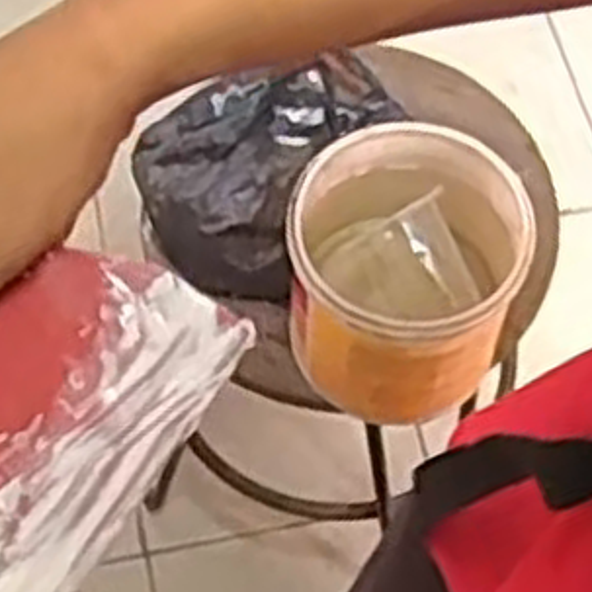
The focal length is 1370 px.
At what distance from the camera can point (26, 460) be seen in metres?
0.428

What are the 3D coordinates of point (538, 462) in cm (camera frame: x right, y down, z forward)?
(8.0, 5.4, 45.9)

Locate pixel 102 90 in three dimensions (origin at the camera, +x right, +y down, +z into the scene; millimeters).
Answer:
(-59, -63, 416)

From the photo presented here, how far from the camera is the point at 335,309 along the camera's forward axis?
867mm

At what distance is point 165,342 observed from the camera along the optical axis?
1.426 ft

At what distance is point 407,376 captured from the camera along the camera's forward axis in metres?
0.913

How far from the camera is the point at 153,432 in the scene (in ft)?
1.412

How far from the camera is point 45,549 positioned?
42.5 centimetres

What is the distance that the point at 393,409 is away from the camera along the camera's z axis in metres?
0.959

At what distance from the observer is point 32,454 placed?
42.9cm

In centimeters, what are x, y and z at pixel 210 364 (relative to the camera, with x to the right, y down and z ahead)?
(-2.7, 2.1, 43.2)

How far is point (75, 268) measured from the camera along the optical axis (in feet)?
1.419

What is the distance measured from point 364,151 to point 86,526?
534 millimetres
